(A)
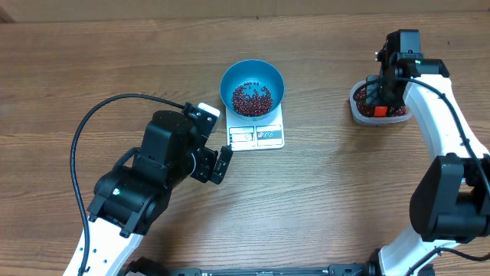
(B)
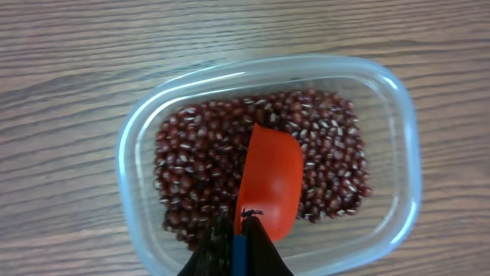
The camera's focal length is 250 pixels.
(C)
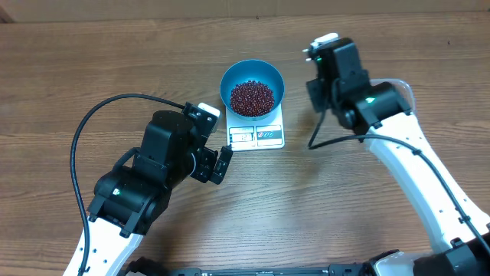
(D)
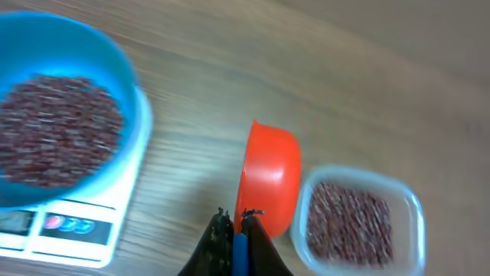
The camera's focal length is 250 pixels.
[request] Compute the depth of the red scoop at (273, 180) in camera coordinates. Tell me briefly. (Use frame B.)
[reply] 123 millimeters or so.
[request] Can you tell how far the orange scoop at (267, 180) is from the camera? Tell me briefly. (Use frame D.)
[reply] Depth: 114 millimeters.
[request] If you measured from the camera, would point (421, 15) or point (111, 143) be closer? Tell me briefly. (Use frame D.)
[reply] Point (111, 143), it seems.
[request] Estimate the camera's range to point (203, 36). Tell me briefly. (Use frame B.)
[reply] 188 millimeters from the camera.
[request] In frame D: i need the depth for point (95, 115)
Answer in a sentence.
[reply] Point (95, 115) sits about 258 millimeters away.
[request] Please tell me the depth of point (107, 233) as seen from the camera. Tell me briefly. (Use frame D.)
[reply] 261 millimeters or so.
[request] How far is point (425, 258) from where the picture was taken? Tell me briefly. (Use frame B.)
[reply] Roughly 224 millimeters.
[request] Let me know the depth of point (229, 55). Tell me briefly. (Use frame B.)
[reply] Around 191 millimeters.
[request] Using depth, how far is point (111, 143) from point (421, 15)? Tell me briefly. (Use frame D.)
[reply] Roughly 606 millimeters.
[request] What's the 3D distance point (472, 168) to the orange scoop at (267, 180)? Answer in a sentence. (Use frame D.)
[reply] It's about 497 millimeters.
